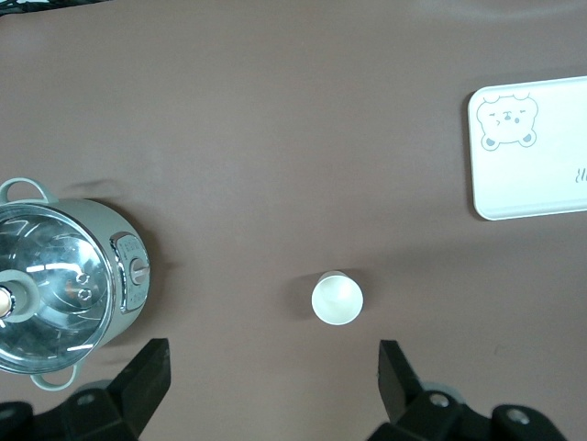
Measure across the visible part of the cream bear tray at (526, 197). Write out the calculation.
Real size ≈ 22.3 cm
Edges: (526, 82), (534, 215)
Apparent size = √((534 − 526)² + (215 − 82)²) = 133 px
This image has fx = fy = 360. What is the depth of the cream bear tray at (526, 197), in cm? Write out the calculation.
Depth = focal length × real size ÷ apparent size = 360 × 22.3 ÷ 133 = 60.4 cm
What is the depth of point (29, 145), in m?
0.61
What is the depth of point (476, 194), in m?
0.60
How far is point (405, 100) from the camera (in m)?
0.59
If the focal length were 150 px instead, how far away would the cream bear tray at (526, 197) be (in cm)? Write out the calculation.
Depth = focal length × real size ÷ apparent size = 150 × 22.3 ÷ 133 = 25.2 cm
